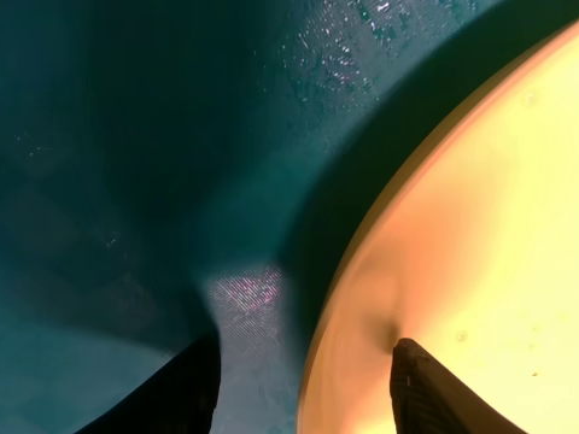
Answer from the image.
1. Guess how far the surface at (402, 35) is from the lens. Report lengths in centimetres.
Maybe 7.2 cm.
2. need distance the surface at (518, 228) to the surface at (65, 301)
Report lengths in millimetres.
Estimated: 104 mm.
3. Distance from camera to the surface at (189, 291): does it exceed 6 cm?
yes
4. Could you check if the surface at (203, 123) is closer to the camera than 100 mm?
yes
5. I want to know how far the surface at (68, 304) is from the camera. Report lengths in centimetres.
Maybe 8.8 cm.
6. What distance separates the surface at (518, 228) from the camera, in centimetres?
Around 8.9 cm.
